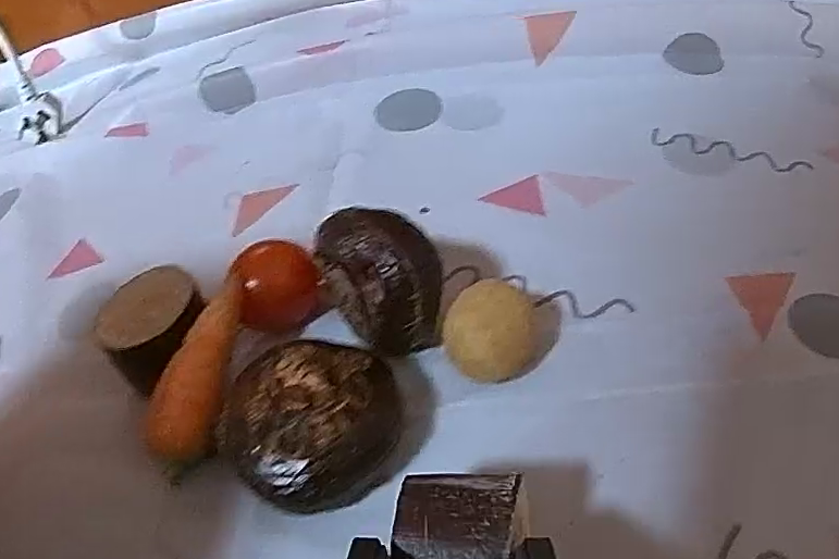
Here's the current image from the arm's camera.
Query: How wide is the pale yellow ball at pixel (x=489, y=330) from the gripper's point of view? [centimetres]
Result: 3 cm
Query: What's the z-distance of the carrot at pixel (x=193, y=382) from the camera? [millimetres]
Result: 169 mm
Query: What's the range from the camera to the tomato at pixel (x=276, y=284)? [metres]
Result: 0.19 m
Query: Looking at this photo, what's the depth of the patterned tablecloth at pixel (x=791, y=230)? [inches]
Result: 8 in
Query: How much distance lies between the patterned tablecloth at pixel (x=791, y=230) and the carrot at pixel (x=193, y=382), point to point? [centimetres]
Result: 20 cm
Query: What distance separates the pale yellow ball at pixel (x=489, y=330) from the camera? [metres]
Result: 0.17 m
